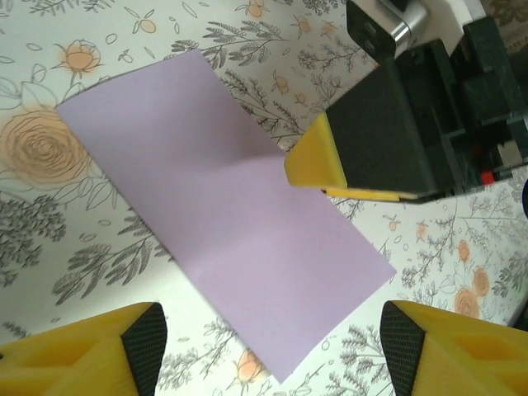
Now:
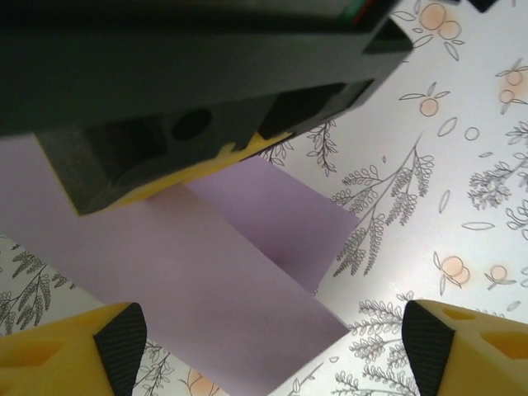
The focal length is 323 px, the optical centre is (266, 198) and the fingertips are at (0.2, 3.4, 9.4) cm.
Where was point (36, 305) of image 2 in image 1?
[131, 266]
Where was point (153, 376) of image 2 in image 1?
[213, 355]
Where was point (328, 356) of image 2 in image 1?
[328, 359]
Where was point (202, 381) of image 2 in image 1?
[248, 366]
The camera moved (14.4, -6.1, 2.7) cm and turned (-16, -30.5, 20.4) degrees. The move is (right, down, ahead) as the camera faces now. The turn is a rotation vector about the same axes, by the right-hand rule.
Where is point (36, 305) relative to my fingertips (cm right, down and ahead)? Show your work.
In image 1: (131, 266)
Lens distortion: small
Without the rotation = (131, 266) rotated by (16, 30.5, -20.4) degrees = (323, 183)
Parallax in x = 323 - 36 = 287 px
Pixels from centre = 323 - 266 = 57 px
Depth = (focal length · move right - pixels from centre · move ahead) / parallax = (323 · 14.4 - 57 · 2.7) / 287 = (4651.2 - 153.9) / 287 = 4497.3 / 287 = 15.7 cm
Right of the camera ≈ -11.4 cm
Down from the camera ≈ 5.3 cm
From the fingertips = (right, down, depth) - fingertips = (-11.4, 5.3, 15.7) - (0.2, 3.4, 9.4) = (-11.6, 1.9, 6.3) cm
Between the fingers? no
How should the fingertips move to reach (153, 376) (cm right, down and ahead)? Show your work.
In image 1: (213, 355)
Lens distortion: small
Without the rotation = (213, 355) rotated by (16, 30.5, -20.4) degrees = (430, 241)
Parallax in x = 430 - 153 = 277 px
Pixels from centre = 430 - 266 = 164 px
Depth = (focal length · move right - pixels from centre · move ahead) / parallax = (323 · 14.4 - 164 · 2.7) / 277 = (4651.2 - 442.8) / 277 = 4208.4 / 277 = 15.2 cm
Right of the camera = (x - centre x) · depth / focal length = (153 - 266) · 15.2 / 323 = -5.3 cm
Down from the camera = (y - centre y) · depth / focal length = (376 - 198) · 15.2 / 323 = 8.4 cm
From the fingertips = (right, down, depth) - fingertips = (-5.3, 8.4, 15.2) - (0.2, 3.4, 9.4) = (-5.5, 5.0, 5.8) cm
Between the fingers? no
